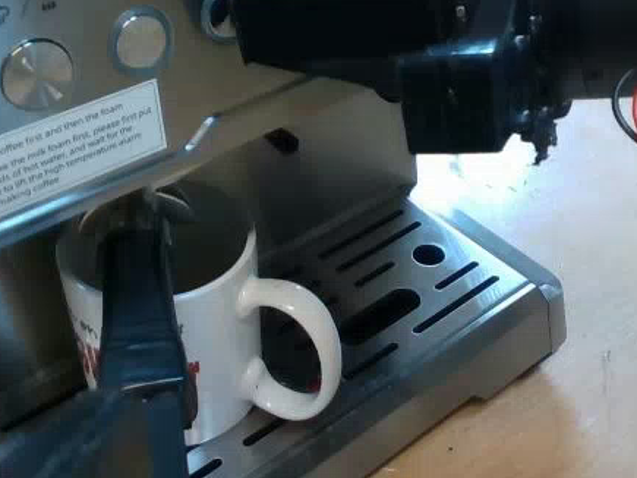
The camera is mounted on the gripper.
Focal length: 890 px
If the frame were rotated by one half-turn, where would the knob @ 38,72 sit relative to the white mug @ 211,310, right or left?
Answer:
Right.
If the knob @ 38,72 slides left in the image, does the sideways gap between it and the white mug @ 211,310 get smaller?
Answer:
No.
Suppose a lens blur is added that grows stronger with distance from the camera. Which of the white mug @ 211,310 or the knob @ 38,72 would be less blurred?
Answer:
The knob.
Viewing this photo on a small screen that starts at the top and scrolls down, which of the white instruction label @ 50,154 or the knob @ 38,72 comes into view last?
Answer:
The white instruction label.
